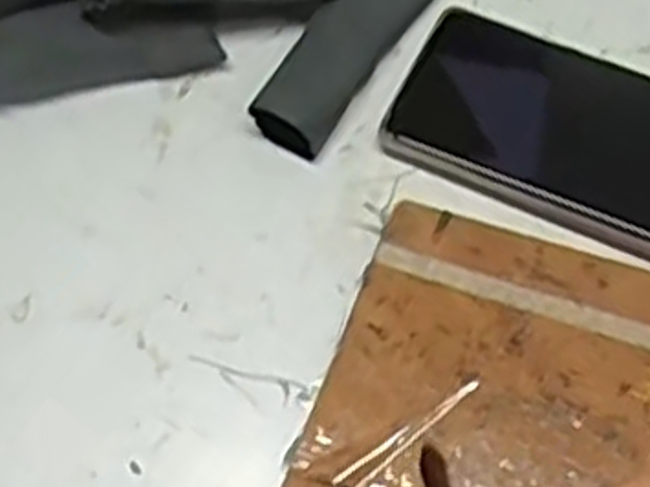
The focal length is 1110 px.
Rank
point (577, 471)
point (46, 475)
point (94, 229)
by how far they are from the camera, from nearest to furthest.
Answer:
point (577, 471) → point (46, 475) → point (94, 229)

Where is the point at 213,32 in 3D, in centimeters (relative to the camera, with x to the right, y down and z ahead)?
(-4.6, -9.0, 51.0)

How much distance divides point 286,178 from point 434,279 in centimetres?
8.3

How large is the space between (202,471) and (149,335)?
0.209ft

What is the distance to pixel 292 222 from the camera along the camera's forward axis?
47.4 centimetres

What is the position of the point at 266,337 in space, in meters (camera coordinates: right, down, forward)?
(-0.022, 0.038, 0.451)

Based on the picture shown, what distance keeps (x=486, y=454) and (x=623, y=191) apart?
124 millimetres

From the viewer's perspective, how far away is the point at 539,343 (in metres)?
0.424

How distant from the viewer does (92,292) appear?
0.473 m

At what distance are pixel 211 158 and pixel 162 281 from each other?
6.0 cm

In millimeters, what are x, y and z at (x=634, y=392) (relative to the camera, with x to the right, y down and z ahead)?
(118, 56, 410)

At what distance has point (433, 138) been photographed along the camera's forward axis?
47.1 centimetres

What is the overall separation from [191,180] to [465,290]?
0.129 meters

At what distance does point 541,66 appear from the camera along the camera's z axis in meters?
0.473

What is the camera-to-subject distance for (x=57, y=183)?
0.496 meters

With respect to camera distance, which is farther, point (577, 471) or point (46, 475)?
point (46, 475)

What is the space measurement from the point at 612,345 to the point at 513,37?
14.4 centimetres

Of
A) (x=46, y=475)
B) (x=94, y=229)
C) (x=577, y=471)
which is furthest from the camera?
(x=94, y=229)

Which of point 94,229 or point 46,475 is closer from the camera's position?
point 46,475

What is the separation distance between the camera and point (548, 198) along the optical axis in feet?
1.490

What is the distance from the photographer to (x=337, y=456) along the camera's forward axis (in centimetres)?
41.5

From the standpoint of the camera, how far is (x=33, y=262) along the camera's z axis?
483mm
